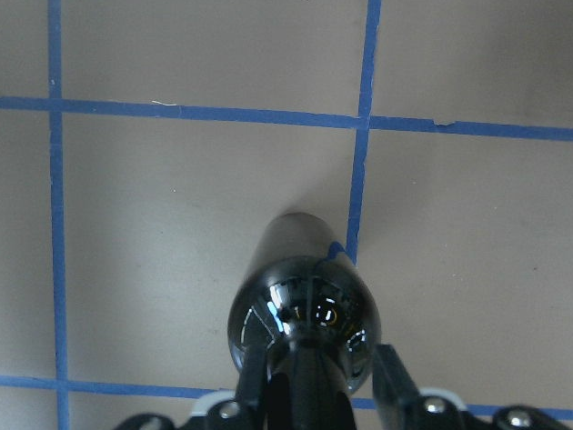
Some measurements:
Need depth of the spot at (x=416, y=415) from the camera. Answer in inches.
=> Maybe 4.2 inches.
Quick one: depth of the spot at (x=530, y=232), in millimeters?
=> Roughly 340 millimeters from the viewpoint.
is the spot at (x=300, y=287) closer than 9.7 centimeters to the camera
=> No.
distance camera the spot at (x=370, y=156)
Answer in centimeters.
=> Roughly 33.1 centimeters from the viewpoint.
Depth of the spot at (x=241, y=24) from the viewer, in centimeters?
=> It's 31.5 centimeters away.
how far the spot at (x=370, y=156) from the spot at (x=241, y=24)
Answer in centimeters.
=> That's roughly 14.1 centimeters.
